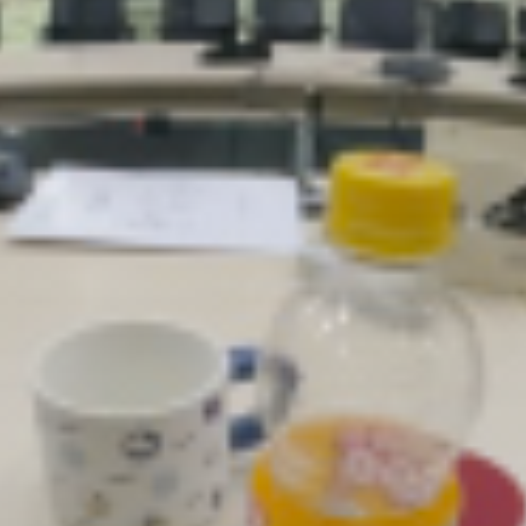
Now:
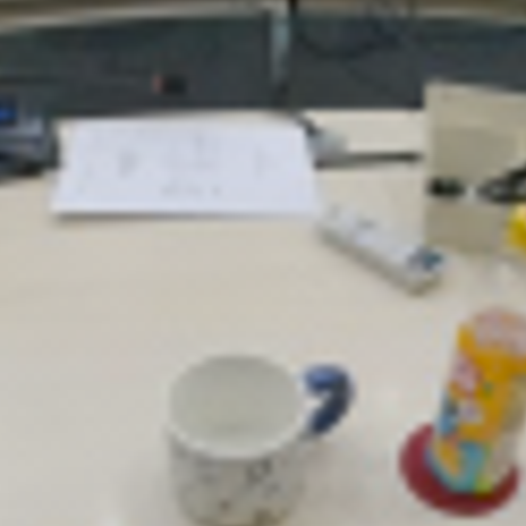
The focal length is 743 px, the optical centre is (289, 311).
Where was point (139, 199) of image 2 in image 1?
[104, 230]
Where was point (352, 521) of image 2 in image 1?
out of view
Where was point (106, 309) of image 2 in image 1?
[37, 319]
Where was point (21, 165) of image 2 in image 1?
out of view
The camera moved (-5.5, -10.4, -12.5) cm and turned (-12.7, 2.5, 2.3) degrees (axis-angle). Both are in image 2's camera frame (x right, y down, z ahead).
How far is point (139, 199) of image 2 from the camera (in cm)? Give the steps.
In image 1: (104, 230)
Lens distortion: small
Corrected for the turn = (104, 230) rotated by (12.7, -2.5, -2.3) degrees = (52, 63)
Disparity in y = 63 - 199 = -136 px
Pixels from centre = 63 - 311 = -248 px
Depth = (focal length * move down - pixels from centre * move ahead) / disparity = (743 * (-10.4) - (-248) * (-12.5)) / (-136) = (-7727.2 - 3100) / (-136) = -10827.2 / (-136) = 79.6 cm
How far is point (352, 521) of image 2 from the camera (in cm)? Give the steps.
In image 1: out of view, so can't triangulate
Depth by eye ~ 48.9 cm
